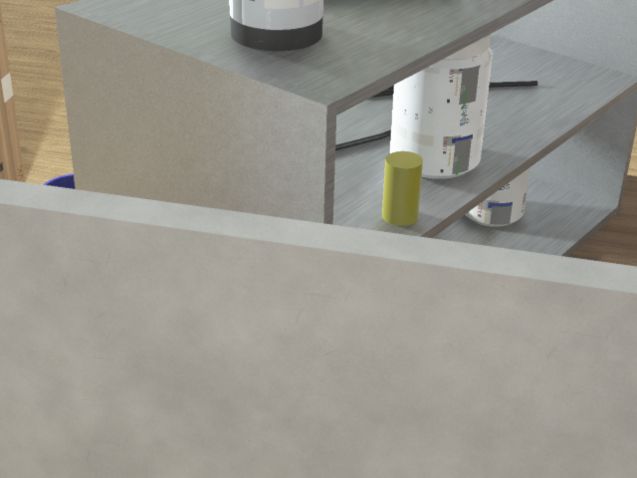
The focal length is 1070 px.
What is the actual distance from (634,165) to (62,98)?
148.4 cm

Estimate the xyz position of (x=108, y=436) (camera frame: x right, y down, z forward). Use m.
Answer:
(-0.104, 0.098, 0.532)

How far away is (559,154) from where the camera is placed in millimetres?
1154

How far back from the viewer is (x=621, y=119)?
109.0 centimetres

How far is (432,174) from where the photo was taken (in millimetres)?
864

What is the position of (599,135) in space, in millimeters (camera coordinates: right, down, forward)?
(293, -107, 1114)

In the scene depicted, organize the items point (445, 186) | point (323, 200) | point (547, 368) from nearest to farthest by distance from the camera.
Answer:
1. point (547, 368)
2. point (323, 200)
3. point (445, 186)

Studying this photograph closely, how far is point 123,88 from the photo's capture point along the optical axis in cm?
75.6

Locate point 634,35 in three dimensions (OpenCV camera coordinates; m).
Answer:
(0.308, -0.199, 1.044)

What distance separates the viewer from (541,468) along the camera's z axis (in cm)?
48.0

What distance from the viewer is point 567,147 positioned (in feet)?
3.755

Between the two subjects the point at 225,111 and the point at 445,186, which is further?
the point at 445,186

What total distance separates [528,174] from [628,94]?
4.88 inches

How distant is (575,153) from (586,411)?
0.721 m

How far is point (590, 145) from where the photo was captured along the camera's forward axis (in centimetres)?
112.6

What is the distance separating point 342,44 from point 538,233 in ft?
1.435

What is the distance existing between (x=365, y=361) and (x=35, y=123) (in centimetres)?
239.0

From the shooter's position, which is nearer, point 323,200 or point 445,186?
point 323,200

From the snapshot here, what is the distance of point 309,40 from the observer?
715 millimetres

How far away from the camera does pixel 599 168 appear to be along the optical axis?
1130 mm

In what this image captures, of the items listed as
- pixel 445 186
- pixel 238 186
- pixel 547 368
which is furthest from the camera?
pixel 445 186

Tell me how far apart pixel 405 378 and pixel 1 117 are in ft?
6.572
